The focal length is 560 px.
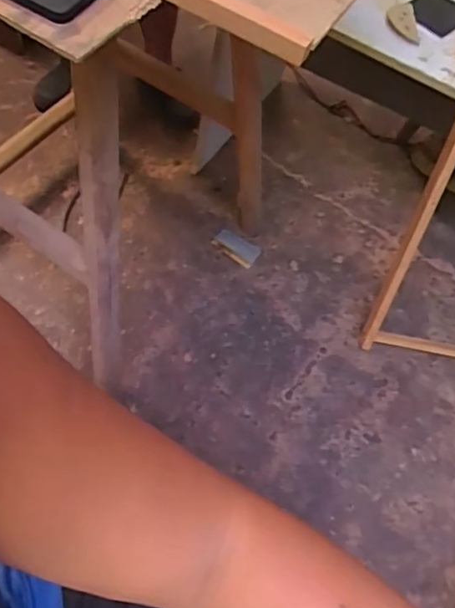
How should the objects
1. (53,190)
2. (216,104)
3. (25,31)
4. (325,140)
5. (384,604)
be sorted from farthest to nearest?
(325,140), (53,190), (216,104), (25,31), (384,604)

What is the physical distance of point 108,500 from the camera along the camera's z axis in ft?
0.905

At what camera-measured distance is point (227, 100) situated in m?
1.084

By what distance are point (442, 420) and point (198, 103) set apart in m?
0.859

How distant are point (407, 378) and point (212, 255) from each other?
0.534 meters

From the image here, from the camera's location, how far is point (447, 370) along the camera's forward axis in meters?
1.328

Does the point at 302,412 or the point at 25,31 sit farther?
the point at 302,412

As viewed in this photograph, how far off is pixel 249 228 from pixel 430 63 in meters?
0.545

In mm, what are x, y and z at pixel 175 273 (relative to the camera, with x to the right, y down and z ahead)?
(-124, -75, 1324)

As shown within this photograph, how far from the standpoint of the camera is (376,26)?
1041 millimetres

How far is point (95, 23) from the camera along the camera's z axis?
0.412m

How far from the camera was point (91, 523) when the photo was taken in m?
0.270

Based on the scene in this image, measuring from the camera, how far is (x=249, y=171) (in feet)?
3.958

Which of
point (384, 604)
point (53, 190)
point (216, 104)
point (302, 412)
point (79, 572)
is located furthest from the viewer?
point (53, 190)

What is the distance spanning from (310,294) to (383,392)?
0.278m

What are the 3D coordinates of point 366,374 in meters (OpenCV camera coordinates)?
(0.315, 0.158, 1.294)

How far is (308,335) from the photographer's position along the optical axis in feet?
4.280

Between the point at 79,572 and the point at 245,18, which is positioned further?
the point at 245,18

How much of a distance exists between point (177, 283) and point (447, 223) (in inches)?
30.02

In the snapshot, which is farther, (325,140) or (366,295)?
(325,140)

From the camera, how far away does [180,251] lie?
1.349 meters

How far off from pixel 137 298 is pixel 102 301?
15.37 inches

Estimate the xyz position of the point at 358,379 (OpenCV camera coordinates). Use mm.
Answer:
(294, 168, 1285)
